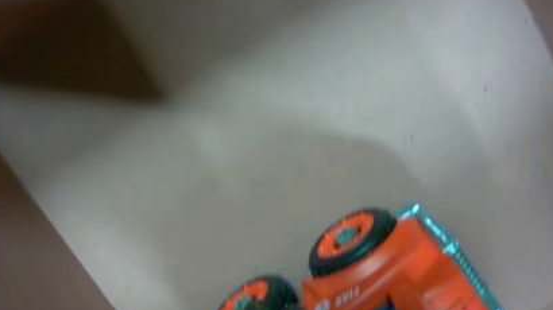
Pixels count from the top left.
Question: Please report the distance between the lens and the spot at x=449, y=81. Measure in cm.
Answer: Depth: 15.4 cm.

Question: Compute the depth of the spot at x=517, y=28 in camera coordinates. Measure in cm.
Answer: That's 15.2 cm.

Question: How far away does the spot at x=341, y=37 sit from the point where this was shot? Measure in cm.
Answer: Close to 15.2 cm.

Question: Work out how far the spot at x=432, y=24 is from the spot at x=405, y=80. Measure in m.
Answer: Approximately 0.021 m.

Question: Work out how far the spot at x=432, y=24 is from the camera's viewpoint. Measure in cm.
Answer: Somewhere near 15.1 cm.

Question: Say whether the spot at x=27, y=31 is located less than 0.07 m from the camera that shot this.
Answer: nope

